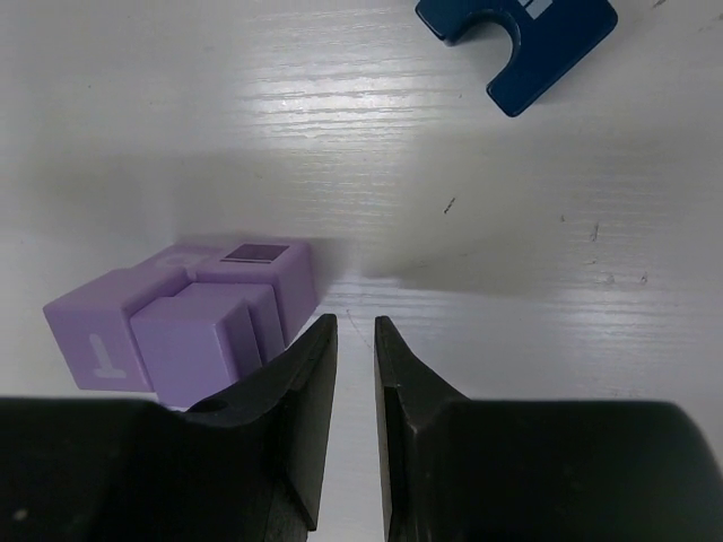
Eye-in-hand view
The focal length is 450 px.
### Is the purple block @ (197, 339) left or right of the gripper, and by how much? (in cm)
Left: 4.0 centimetres.

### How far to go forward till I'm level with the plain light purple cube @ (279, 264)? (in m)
0.014 metres.

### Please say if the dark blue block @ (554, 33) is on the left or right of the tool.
Right.

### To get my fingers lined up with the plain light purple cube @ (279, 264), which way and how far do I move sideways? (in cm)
Left: 2.5 centimetres.

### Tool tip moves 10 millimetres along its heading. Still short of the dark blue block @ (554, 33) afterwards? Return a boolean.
True

